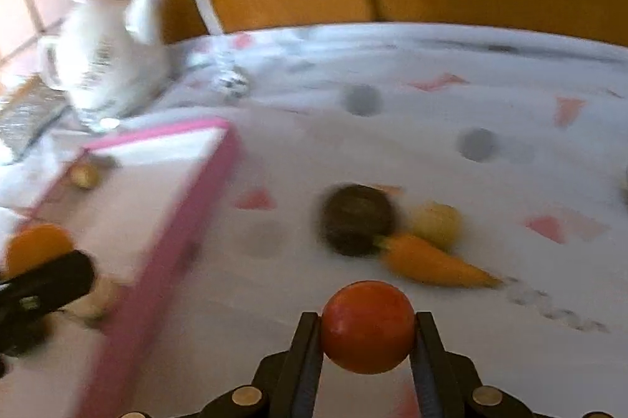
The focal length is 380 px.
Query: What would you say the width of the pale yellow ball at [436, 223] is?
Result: Measured across, the pale yellow ball at [436, 223] comes to 2.8 centimeters.
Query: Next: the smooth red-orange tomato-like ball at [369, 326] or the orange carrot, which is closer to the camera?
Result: Of the smooth red-orange tomato-like ball at [369, 326] and the orange carrot, the shallower in depth is the smooth red-orange tomato-like ball.
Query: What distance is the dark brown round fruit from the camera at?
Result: Judging by eye, the dark brown round fruit is 19.8 centimeters from the camera.
